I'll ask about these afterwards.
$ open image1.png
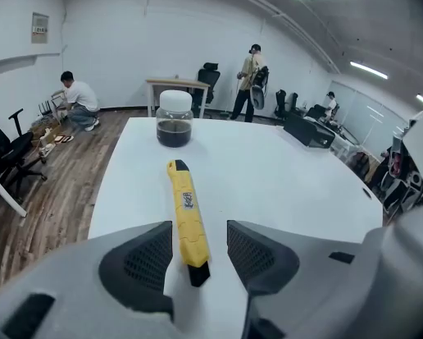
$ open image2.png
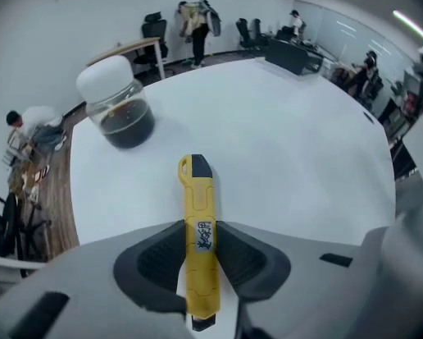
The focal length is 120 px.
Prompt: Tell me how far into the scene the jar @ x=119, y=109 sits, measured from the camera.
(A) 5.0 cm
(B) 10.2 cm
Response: B

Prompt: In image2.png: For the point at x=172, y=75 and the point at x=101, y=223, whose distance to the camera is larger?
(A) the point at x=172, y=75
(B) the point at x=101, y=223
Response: A

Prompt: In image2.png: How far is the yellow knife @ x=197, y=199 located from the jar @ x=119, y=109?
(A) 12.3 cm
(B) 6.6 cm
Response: A

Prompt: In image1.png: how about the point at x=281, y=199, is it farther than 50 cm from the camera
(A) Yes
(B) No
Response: B

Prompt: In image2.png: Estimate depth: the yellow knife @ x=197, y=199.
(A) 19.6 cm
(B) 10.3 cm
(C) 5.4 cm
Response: B

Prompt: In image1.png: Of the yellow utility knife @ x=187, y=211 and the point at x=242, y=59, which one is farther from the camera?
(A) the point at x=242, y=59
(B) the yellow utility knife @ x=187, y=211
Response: A

